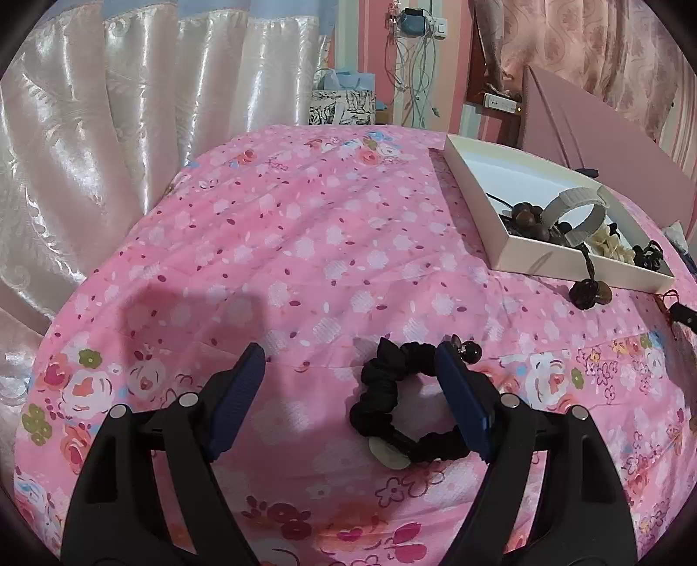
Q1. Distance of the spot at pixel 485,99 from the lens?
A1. about 79.6 centimeters

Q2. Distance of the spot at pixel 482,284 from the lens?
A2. about 17.3 centimeters

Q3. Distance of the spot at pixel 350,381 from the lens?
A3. about 12.6 centimeters

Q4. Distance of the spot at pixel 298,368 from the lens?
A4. about 13.0 centimeters

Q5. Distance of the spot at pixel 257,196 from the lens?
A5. about 20.0 centimeters

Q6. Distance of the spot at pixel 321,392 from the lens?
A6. about 12.2 centimeters

